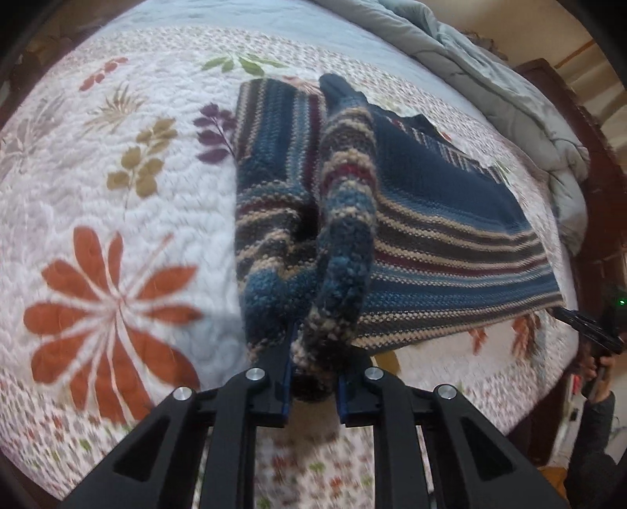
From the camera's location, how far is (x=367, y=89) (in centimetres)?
33.1

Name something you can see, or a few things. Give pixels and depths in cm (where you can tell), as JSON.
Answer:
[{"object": "floral quilt", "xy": [117, 219], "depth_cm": 13.8}, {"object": "small striped knit sweater", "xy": [438, 219], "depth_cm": 19.0}, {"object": "grey duvet", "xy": [528, 98]}]

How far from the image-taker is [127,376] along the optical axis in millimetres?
115

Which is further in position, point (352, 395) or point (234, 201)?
point (234, 201)

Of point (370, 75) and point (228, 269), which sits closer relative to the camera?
point (228, 269)

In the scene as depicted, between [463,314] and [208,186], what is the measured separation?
0.776 feet

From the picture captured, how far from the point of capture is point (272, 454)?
0.142 metres

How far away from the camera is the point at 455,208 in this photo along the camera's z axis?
0.663 ft

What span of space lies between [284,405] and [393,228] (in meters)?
0.146

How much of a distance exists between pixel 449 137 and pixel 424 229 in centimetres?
35.7

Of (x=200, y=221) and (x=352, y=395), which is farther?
(x=200, y=221)

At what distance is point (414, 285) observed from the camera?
0.535 feet

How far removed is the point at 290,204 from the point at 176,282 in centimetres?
9.4

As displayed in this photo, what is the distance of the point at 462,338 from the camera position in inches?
9.37

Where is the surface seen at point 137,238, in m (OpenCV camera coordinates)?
(-0.128, -0.021, 0.142)

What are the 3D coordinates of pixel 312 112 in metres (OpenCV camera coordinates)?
(0.000, -0.136, 0.183)

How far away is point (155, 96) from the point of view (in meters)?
0.176

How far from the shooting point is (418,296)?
0.161m
